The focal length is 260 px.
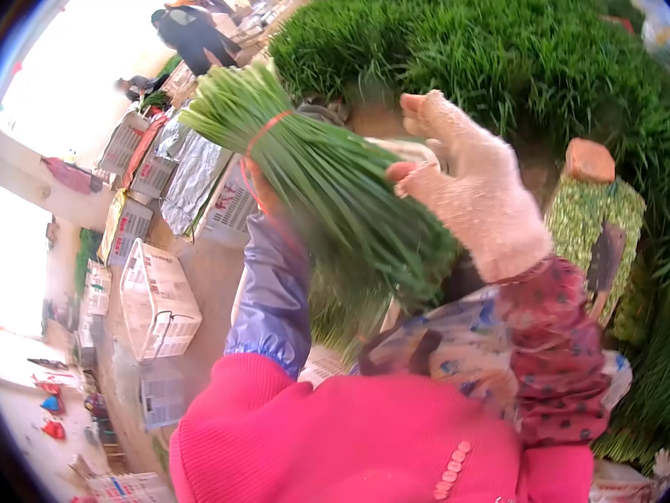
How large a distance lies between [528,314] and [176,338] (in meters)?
1.466

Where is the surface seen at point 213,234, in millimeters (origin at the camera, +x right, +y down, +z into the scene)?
(-734, -99, 1426)

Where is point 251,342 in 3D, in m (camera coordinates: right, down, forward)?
(-0.100, 0.108, 0.283)

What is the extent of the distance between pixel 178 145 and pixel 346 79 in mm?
986

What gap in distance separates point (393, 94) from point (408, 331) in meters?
1.021

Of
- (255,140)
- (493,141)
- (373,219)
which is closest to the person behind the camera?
(493,141)

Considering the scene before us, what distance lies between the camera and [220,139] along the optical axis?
0.961 ft

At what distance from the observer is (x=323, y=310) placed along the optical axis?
2.576 feet

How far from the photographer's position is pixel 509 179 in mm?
143

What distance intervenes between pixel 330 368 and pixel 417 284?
459 mm

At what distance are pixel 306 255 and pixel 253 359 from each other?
0.172 metres

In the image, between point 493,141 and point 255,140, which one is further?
point 255,140

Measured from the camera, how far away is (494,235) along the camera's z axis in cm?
15.3

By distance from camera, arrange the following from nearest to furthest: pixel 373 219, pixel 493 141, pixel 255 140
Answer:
1. pixel 493 141
2. pixel 255 140
3. pixel 373 219

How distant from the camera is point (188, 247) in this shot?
1.497m

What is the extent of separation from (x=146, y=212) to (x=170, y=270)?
1.025 meters

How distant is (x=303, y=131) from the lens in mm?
299

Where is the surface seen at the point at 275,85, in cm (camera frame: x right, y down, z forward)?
(-9.1, -23.7, 30.8)

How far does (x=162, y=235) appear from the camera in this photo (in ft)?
5.822

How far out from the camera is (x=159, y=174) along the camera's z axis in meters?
1.838

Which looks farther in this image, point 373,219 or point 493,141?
point 373,219

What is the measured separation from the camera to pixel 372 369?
0.360m
